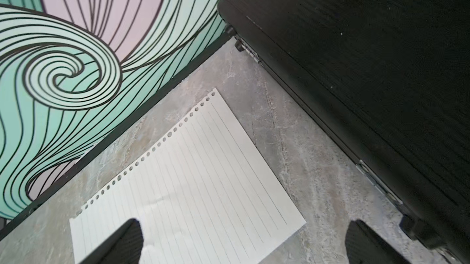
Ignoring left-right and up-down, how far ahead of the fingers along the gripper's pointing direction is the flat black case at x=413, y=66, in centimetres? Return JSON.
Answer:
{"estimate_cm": 8.0}
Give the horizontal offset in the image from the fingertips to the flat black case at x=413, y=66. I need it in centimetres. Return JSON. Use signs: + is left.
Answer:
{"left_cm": -11.4}
